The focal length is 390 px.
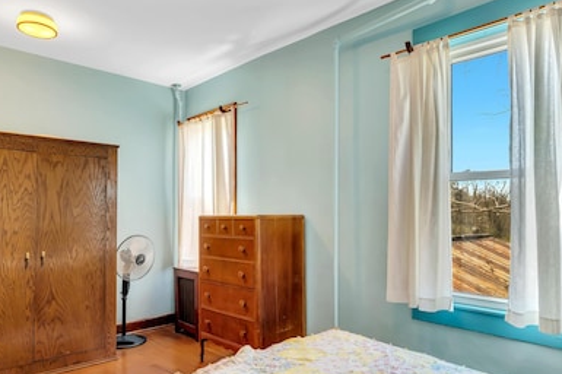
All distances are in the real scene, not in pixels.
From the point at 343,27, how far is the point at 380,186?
51.7 inches

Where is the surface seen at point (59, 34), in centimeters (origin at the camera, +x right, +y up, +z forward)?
(-189, 129, 344)

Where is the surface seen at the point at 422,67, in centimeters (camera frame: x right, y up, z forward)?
(90, 75, 253)

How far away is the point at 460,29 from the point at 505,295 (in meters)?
1.62

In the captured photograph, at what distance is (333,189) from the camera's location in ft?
10.2

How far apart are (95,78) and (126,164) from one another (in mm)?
938

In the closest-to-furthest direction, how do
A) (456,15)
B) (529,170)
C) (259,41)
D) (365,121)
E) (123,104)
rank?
(529,170), (456,15), (365,121), (259,41), (123,104)

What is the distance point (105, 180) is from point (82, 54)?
1289 millimetres

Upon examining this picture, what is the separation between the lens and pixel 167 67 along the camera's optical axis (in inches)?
167

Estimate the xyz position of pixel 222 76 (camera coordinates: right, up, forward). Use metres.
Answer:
(-0.62, 1.17, 4.29)

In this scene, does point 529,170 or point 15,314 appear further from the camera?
point 15,314

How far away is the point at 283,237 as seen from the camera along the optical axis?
310cm

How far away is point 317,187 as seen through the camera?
3.24 m

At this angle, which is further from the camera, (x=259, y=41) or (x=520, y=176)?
(x=259, y=41)

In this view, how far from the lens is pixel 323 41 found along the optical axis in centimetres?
329

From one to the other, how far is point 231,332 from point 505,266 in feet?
6.53

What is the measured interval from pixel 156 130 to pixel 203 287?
219cm

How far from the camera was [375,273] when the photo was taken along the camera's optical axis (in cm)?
281

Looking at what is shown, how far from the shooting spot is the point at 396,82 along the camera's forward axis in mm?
2676

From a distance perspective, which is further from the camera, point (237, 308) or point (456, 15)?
point (237, 308)

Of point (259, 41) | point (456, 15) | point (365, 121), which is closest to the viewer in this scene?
point (456, 15)

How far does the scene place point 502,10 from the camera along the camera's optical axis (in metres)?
2.28

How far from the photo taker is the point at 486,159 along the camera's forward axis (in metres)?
2.39
